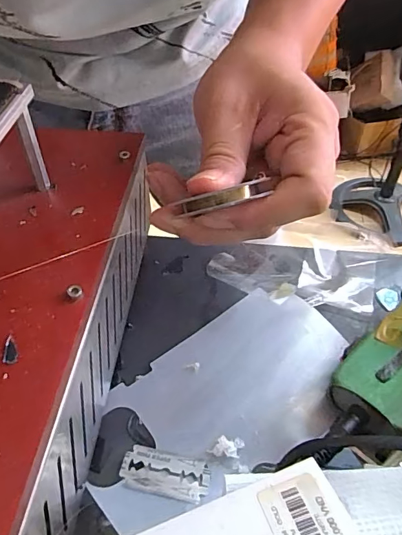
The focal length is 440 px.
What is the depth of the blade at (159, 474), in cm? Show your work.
Edge pixels: (121, 463), (209, 486)
True span ≈ 4.4 cm
Apparent span = √((209 - 121)² + (486 - 463)²) = 91 px
Depth = focal length × true span / apparent span = 440 × 4.4 / 91 = 21.3 cm
